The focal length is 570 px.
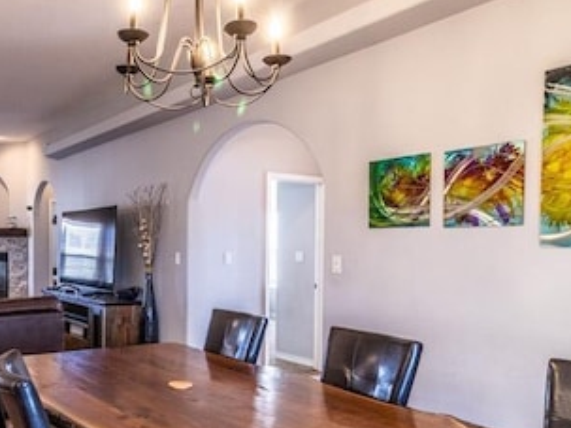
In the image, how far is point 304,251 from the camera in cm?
661

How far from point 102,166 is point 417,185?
4150 millimetres

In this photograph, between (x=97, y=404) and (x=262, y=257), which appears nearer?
(x=97, y=404)

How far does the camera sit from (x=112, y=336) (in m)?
5.34

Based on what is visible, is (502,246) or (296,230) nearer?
(502,246)

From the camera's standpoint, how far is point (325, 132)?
3969 mm

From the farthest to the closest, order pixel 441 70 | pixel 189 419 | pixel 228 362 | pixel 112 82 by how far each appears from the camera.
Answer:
pixel 112 82 → pixel 441 70 → pixel 228 362 → pixel 189 419

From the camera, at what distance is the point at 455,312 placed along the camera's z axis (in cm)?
330

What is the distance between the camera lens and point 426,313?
342cm

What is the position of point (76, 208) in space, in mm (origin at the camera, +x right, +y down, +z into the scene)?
(-2677, -86, 7024)

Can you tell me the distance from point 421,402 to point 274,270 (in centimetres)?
332

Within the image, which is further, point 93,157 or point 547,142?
point 93,157

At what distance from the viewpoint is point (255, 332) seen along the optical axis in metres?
2.96

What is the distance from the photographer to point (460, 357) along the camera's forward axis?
10.7 ft

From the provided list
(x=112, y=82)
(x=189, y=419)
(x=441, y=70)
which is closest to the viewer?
(x=189, y=419)

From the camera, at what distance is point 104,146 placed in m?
6.42

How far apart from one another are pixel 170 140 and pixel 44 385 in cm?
359

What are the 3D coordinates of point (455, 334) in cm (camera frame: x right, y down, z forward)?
(88, 66, 329)

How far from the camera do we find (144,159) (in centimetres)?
579

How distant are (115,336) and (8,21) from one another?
3.00 metres

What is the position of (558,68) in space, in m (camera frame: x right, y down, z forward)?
(1.18, -0.63, 2.99)

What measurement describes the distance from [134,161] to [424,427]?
472 centimetres

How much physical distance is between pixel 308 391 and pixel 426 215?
1528 millimetres
